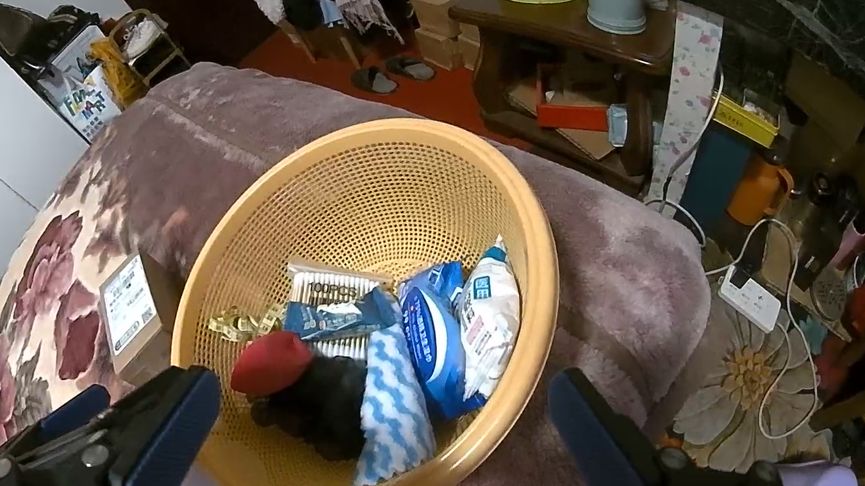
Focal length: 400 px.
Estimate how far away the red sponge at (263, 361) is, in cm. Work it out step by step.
Physical size ≈ 4.0 cm
Endpoints: (246, 344), (288, 386)
Apparent size = sqrt((288 - 246)^2 + (386 - 344)^2) = 59 px
Distance = focal length * physical size / apparent size = 400 * 4.0 / 59 = 27.1 cm
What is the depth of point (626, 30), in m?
0.559
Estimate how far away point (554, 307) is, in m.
0.168
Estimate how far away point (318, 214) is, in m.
0.342
